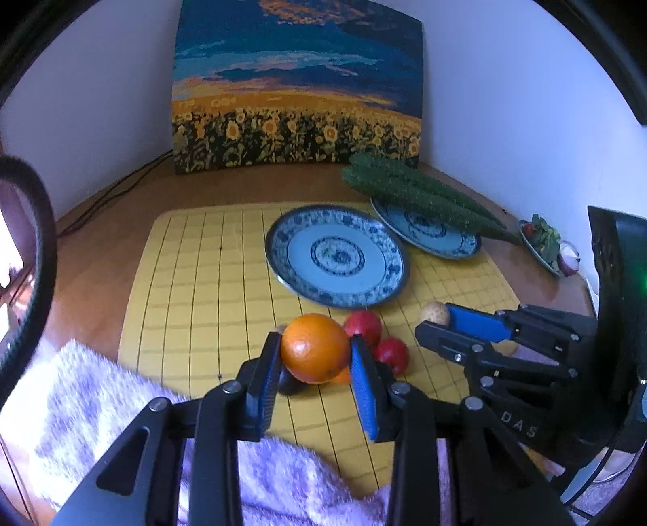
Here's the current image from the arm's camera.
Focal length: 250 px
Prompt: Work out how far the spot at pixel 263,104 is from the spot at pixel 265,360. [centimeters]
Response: 40.2 centimeters

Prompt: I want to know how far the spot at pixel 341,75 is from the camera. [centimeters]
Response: 33.8 centimeters

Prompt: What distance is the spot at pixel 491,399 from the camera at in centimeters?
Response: 7.4 centimeters

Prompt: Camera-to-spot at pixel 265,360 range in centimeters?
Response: 9.6 centimeters

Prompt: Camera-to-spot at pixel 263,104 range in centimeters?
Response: 33.3 centimeters

